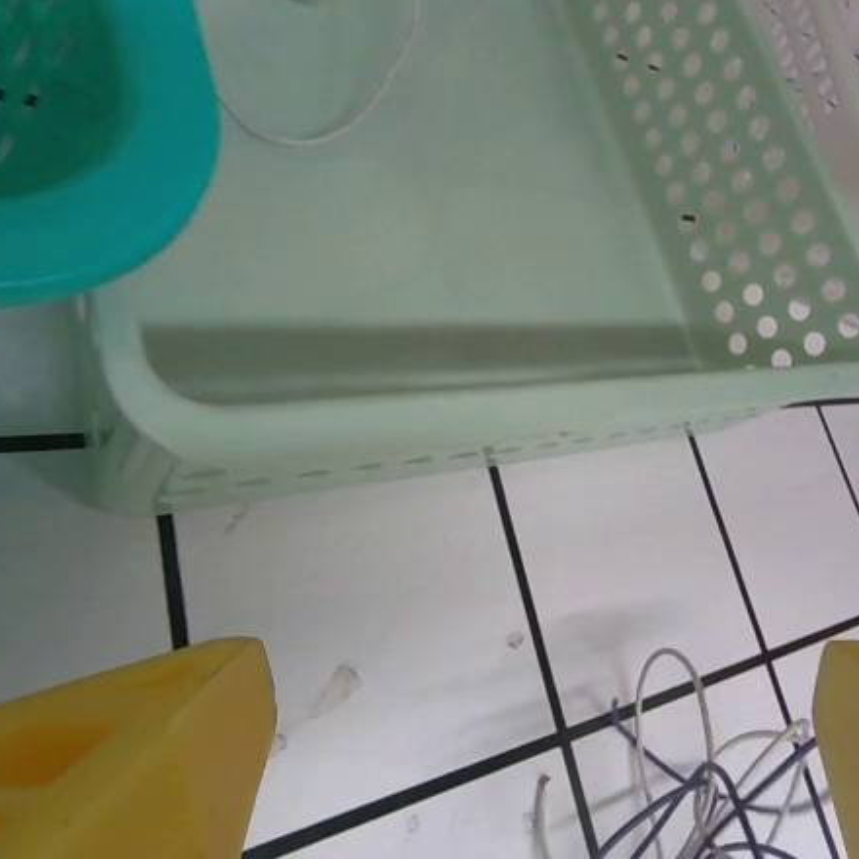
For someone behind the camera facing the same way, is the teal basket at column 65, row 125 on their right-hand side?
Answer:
No
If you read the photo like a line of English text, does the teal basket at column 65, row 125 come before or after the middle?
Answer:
Before
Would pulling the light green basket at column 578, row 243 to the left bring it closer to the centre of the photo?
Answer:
Yes
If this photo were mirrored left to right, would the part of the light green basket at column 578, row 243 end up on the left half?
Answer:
Yes
